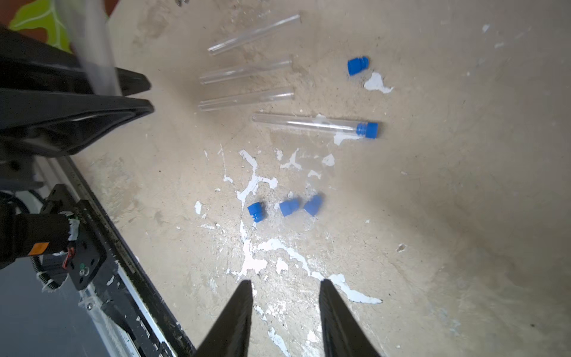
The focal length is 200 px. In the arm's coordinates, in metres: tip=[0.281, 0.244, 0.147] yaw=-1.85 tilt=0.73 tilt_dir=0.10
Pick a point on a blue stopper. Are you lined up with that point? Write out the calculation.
Blue stopper: pixel (369, 131)
Going straight down, the gripper lands at: (324, 253)
Error right in the picture ≈ 0.054 m
Error up in the picture ≈ 0.120 m
Picture right, in the arm's axes = (cos(yaw), sin(yaw)) = (cos(-1.85), sin(-1.85)) = (-0.276, -0.961)
Picture up, in the arm's axes = (-sin(yaw), cos(yaw)) = (0.961, -0.276)
Move = error right · picture right + error up · picture up = 0.054 · (-0.276, -0.961) + 0.120 · (0.961, -0.276) = (0.100, -0.085) m
Target = tip + move = (0.281, 0.244) + (0.100, -0.085) = (0.381, 0.159) m
Distance to move = √(0.100² + (-0.085)²) = 0.131 m
Lined up (within 0.02 m)? 0.131 ≥ 0.02, so no
